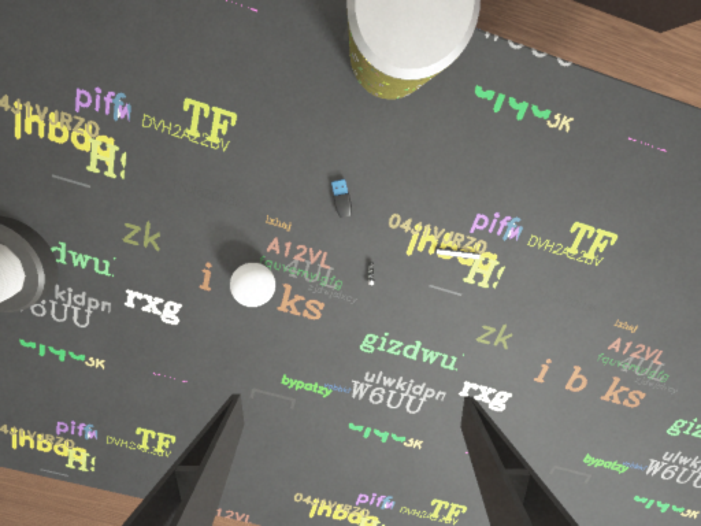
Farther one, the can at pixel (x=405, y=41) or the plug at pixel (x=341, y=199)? plug
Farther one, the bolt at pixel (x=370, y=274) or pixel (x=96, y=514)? pixel (x=96, y=514)
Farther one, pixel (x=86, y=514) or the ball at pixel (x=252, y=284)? pixel (x=86, y=514)
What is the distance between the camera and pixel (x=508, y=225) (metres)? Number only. 0.341
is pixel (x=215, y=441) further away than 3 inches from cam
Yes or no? Yes
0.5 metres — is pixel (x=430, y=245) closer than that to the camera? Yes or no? Yes
